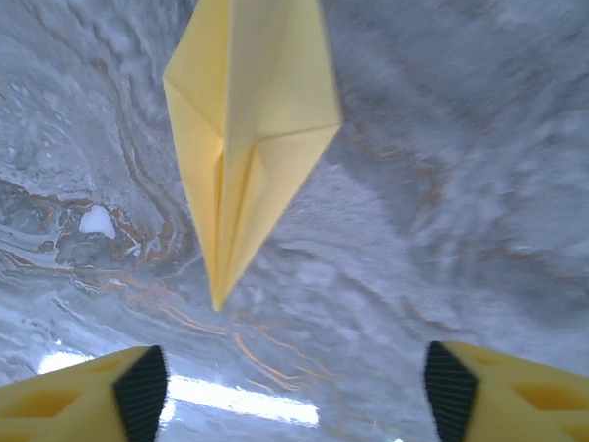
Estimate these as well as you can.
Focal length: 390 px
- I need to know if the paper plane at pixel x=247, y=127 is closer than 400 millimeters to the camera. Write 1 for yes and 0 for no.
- 1
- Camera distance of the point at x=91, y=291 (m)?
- about 0.229 meters
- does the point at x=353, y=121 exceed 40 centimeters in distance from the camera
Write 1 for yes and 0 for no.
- 0
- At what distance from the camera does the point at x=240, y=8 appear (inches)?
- about 8.3 inches
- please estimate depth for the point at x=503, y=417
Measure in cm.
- about 6.2 centimeters
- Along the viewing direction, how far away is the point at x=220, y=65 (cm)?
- about 21.4 centimeters
